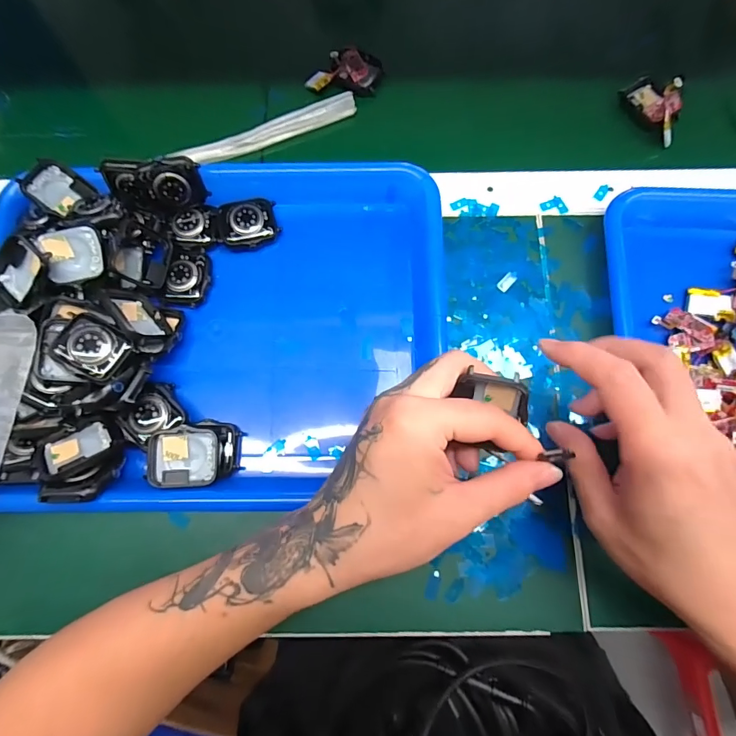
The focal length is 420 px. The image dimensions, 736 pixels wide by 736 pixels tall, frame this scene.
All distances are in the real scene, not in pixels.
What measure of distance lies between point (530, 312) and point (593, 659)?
335 mm

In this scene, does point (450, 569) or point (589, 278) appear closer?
point (450, 569)

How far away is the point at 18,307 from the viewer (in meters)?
0.278

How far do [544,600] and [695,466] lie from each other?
138mm

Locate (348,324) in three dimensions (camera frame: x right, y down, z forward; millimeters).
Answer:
(-15, -33, 311)

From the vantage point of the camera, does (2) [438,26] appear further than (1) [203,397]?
Yes

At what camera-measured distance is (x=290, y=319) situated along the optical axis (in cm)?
31.2

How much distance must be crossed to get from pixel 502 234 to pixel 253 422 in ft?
0.793

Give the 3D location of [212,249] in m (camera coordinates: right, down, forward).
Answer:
(-0.121, -0.091, 0.322)

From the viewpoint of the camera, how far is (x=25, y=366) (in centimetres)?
25.9

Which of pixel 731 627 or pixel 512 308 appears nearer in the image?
pixel 731 627

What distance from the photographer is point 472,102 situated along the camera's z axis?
2.147 feet

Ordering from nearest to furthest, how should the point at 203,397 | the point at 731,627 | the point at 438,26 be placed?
the point at 731,627 → the point at 203,397 → the point at 438,26

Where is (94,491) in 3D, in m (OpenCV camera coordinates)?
(-0.168, 0.076, 0.257)

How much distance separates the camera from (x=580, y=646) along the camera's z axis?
384 mm

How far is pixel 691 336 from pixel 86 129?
181.4 centimetres

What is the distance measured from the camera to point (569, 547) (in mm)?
278

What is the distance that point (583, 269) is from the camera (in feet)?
1.065

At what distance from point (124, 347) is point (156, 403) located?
4.2 cm

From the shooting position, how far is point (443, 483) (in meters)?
0.195

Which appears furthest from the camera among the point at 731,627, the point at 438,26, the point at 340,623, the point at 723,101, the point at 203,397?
the point at 438,26

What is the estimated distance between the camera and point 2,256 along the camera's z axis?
28.4cm
